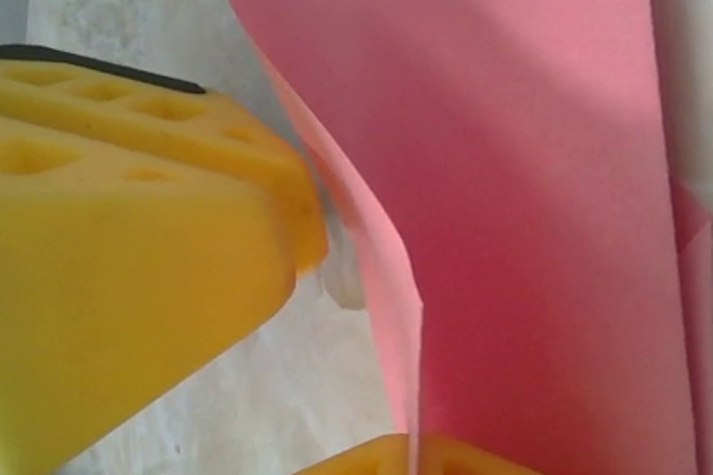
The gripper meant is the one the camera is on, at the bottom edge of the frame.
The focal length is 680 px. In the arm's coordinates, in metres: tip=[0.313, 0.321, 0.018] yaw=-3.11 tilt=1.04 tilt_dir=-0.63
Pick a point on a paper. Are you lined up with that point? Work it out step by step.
Paper: pixel (533, 136)
Going straight down, the gripper lands at: (417, 469)
Error right in the image ≈ 0.017 m
Error up in the image ≈ 0.044 m
Image right, in the arm's axes = (cos(yaw), sin(yaw)) = (cos(-3.11), sin(-3.11)) = (-1.000, -0.032)
Image up, in the arm's axes = (-sin(yaw), cos(yaw)) = (0.032, -1.000)
Move = error right × image right + error up × image up = 0.017 × (-1.000, -0.032) + 0.044 × (0.032, -1.000) = (-0.016, -0.045) m
Goal = tip + move = (0.313, 0.321) + (-0.016, -0.045) = (0.297, 0.276) m
Length of the move = √((-0.016)² + (-0.045)²) = 0.048 m
Lined up (within 0.02 m)? 0.048 ≥ 0.02, so no
